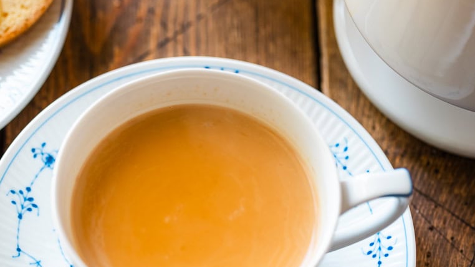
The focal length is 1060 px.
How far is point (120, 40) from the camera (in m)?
0.46
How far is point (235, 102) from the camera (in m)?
0.38
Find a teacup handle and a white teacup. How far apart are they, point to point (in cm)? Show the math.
Teacup handle: pixel (369, 193), depth ≈ 33.6 cm
White teacup: pixel (276, 119), depth ≈ 37.4 cm
Gap across the image ≈ 3.7 cm
Depth gap = 37.4 - 33.6 = 3.8 cm
Distance = sqrt(gap across the image^2 + depth gap^2) = sqrt(3.7^2 + 3.8^2) = 5.3 cm
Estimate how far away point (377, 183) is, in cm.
33.4
